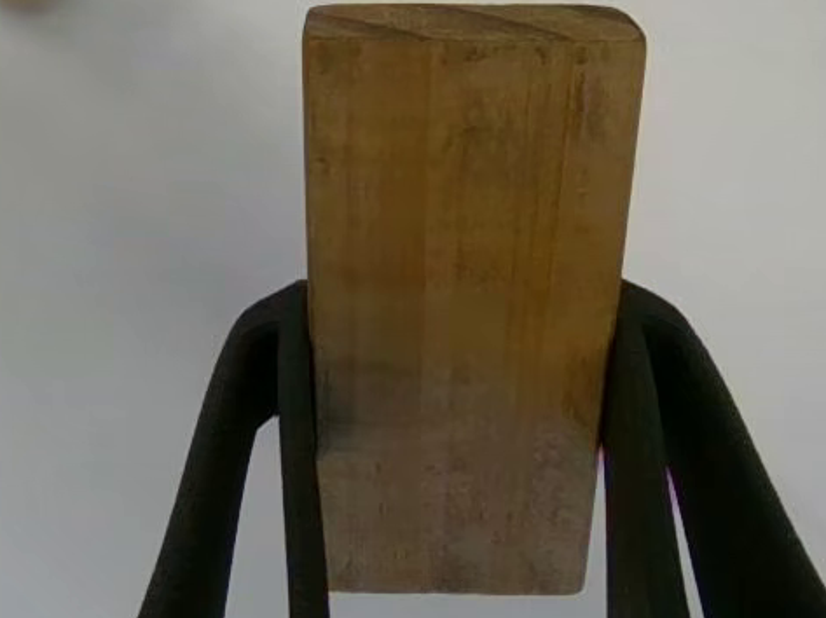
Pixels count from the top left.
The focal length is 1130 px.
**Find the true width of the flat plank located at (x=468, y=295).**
3.2 centimetres.

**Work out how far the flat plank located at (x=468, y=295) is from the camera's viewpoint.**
11.8 centimetres.

